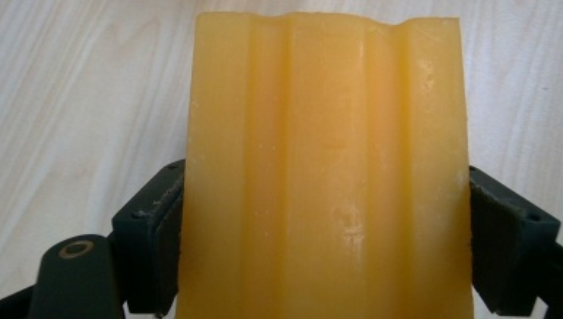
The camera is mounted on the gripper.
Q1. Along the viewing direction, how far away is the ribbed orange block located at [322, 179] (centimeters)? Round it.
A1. 7 cm

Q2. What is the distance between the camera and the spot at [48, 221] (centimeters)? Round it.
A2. 15 cm

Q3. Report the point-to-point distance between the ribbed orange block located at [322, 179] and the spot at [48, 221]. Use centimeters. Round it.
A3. 14 cm

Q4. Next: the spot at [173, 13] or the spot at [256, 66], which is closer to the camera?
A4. the spot at [256, 66]

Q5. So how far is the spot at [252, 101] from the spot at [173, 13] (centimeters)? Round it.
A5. 11 cm

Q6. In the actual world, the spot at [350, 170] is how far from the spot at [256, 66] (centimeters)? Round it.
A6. 3 cm

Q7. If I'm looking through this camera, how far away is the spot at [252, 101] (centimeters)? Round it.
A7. 8 cm

